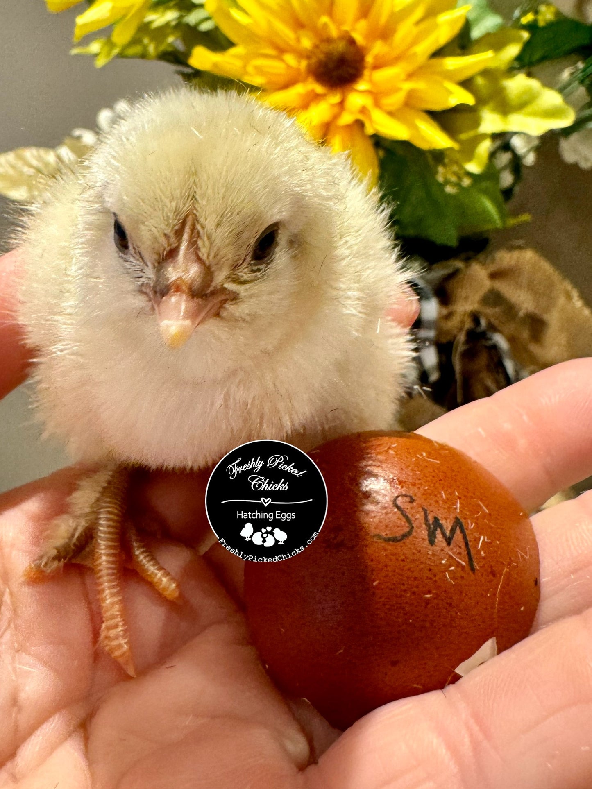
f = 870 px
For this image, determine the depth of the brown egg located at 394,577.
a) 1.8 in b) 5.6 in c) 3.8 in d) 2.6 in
b)
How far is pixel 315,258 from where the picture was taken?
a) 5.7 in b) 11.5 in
a)
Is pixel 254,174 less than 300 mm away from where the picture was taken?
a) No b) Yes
b)
